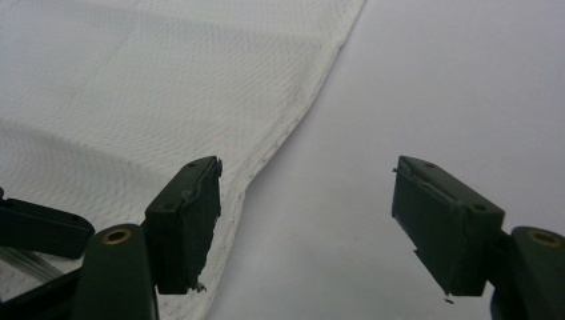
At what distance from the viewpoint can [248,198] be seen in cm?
17.1

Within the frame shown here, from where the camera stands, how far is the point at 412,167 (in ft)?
0.298

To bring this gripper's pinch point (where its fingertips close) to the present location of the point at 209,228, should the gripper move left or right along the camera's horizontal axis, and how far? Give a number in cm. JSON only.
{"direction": "left", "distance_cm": 3.1}

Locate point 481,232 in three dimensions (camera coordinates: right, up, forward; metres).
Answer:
(0.048, -0.017, 0.068)

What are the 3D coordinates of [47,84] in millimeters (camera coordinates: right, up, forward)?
(-197, 64, 242)

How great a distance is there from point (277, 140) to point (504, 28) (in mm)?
209

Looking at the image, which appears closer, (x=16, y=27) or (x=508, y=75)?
(x=508, y=75)

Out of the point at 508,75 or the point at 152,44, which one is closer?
the point at 508,75

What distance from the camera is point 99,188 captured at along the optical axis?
0.601 feet

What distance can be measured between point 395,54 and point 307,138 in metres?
0.106

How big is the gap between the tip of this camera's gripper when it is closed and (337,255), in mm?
60

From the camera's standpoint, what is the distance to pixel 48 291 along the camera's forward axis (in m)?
0.061

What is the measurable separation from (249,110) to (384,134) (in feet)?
0.307

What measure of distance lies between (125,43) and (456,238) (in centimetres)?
29.3

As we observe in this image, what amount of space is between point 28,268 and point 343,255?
173 mm

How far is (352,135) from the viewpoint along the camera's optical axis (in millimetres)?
189

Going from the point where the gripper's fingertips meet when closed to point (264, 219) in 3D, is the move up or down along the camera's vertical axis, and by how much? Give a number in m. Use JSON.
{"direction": "down", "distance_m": 0.025}

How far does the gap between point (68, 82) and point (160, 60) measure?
0.259 feet

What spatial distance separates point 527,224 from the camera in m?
0.151

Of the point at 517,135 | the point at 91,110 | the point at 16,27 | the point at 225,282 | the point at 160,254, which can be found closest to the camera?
the point at 160,254

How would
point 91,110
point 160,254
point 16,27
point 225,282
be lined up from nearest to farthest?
point 160,254 < point 225,282 < point 91,110 < point 16,27

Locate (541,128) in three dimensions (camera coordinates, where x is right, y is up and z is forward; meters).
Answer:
(0.164, 0.020, 0.180)

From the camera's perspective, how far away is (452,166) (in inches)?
6.76

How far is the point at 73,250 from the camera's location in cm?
15.2

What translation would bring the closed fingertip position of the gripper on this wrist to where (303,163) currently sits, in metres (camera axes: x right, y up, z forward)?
(0.005, 0.007, 0.068)

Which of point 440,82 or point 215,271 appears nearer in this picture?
point 215,271

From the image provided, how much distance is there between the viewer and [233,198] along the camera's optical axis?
17.1 cm
